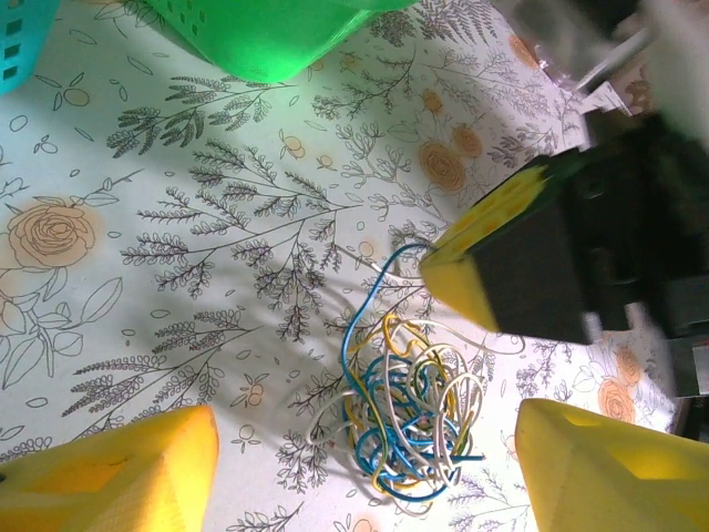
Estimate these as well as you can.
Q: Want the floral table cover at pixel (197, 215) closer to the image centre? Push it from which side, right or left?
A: Left
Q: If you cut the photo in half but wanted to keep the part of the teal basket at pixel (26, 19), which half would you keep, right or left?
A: Left
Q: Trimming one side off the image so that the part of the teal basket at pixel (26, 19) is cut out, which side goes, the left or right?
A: Left
